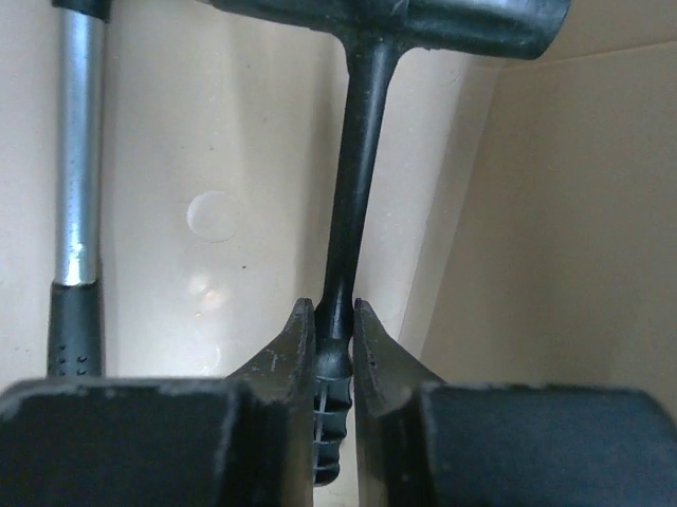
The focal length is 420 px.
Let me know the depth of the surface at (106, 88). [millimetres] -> 135
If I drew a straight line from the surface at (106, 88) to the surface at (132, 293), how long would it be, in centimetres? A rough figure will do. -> 7
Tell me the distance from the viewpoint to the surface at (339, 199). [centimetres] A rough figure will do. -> 12
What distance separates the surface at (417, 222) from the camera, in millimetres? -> 172
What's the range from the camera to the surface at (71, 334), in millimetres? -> 143
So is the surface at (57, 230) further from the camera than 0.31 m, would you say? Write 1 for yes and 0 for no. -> 0
